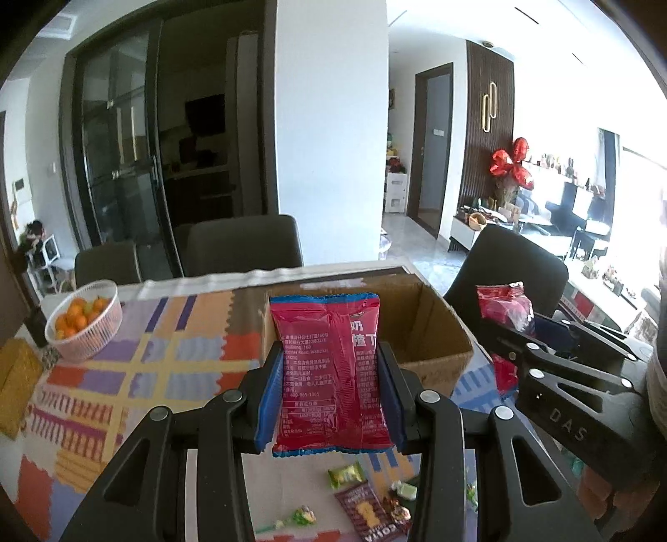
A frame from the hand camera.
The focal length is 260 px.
Q: I'd like the distance from the camera to point (472, 212). Measure in feet.
A: Roughly 6.9 ft.
Q: How far is point (370, 248) from where the picture was taken (feet)?
A: Roughly 5.1 ft.
Q: Order point (539, 232) and point (185, 134) by distance to the camera: which is closest?
A: Point (539, 232).
Q: Find the depth of point (440, 237). Measure in feet.
A: Roughly 8.7 ft.
Q: What's the depth of point (532, 214) in this frame (feet)?
A: Roughly 8.9 ft.
Q: How much is the distance from point (532, 214) to point (238, 124) (feet)?
A: Roughly 12.2 ft.
